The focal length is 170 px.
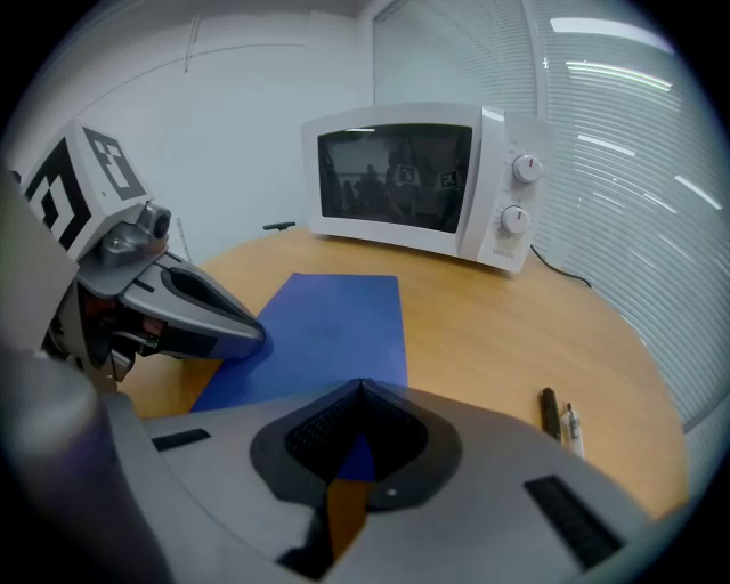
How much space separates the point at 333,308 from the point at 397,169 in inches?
9.57

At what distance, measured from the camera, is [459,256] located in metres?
0.264

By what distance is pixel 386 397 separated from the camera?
0.273 feet

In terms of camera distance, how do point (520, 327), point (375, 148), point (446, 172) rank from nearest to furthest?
point (520, 327) < point (446, 172) < point (375, 148)

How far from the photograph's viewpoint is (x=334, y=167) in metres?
0.278

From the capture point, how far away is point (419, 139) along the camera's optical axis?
0.655 feet

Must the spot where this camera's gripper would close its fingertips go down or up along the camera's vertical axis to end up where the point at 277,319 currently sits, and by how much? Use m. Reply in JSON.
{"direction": "up", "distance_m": 0.027}

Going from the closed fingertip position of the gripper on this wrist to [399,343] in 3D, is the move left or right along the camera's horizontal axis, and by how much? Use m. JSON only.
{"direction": "right", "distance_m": 0.038}

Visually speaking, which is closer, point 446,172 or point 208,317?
point 208,317

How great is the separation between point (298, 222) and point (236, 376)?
1484 millimetres

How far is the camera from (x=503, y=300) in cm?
19.9

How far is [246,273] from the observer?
0.838 ft

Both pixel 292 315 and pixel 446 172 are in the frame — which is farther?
pixel 446 172

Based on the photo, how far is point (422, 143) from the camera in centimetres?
20.1

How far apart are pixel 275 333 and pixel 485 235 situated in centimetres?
31.0

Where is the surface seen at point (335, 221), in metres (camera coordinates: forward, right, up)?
(0.342, -0.060, 0.154)

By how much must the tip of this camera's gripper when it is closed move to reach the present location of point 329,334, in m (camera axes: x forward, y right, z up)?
(0.045, -0.025, 0.017)

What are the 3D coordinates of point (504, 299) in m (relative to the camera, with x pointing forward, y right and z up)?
(0.201, 0.197, -0.006)

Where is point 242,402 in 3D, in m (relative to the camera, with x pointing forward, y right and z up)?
(0.110, -0.101, -0.089)

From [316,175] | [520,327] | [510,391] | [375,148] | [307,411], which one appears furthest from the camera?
[316,175]

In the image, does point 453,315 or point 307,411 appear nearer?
point 307,411

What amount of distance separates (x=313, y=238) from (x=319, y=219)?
0.199ft

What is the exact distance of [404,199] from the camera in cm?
26.2

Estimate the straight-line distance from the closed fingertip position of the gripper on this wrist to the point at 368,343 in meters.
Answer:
0.042

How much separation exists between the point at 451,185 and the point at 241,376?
351 mm

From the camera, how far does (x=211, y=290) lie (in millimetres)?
114

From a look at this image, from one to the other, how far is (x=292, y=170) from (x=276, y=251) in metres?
1.230
